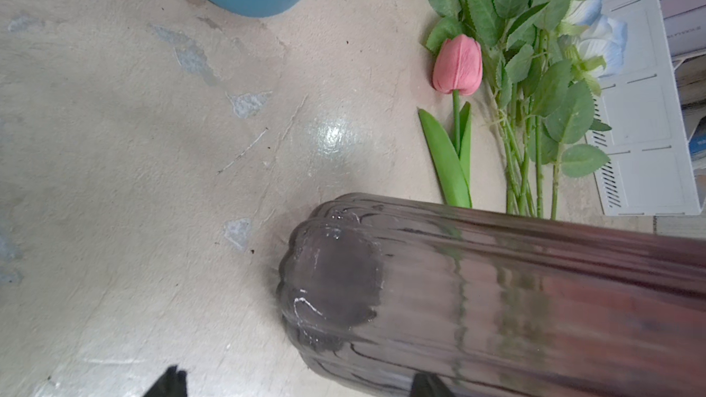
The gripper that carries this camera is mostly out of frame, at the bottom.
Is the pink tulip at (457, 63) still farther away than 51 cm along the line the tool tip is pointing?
no
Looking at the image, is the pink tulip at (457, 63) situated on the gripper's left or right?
right
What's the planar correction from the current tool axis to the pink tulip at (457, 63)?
right 12.2 cm, up 4.6 cm
